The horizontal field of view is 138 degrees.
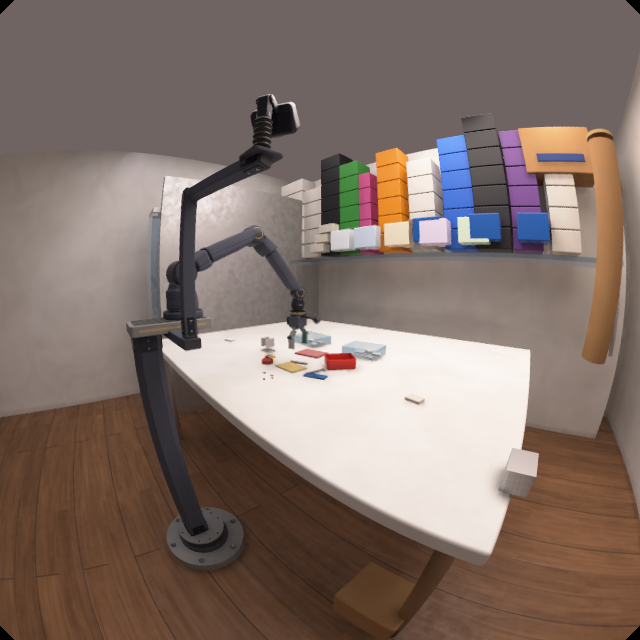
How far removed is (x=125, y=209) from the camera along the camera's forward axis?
200.3 centimetres

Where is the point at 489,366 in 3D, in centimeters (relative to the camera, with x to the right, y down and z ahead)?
(76.1, 20.9, 101.9)

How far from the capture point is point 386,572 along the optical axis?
544 mm

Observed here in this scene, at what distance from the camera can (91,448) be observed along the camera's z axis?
4.118 ft

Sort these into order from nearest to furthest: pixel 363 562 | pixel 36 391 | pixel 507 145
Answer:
pixel 363 562
pixel 507 145
pixel 36 391

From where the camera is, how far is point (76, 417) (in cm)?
157.2

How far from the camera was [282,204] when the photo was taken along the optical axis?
100.45 inches

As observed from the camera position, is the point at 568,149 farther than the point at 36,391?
No

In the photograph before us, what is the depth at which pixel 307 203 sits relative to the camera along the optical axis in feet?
9.012

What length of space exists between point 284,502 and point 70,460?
1512 mm

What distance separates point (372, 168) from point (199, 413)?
9.397ft

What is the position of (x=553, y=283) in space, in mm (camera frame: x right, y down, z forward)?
(1716, -268, 1418)

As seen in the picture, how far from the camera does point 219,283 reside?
218.0 cm

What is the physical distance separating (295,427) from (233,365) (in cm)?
57.8

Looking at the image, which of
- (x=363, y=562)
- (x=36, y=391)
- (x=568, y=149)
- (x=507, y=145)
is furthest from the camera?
(x=36, y=391)

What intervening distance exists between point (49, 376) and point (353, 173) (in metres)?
3.532

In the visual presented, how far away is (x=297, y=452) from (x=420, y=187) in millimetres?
2009

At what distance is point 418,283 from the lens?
7.361 feet

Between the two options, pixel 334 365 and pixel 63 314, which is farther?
pixel 63 314

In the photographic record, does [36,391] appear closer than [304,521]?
No

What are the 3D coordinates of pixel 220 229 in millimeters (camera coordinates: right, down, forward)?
(-864, -786, 2117)

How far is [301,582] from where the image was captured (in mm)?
668

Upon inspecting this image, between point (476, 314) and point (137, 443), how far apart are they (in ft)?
9.124
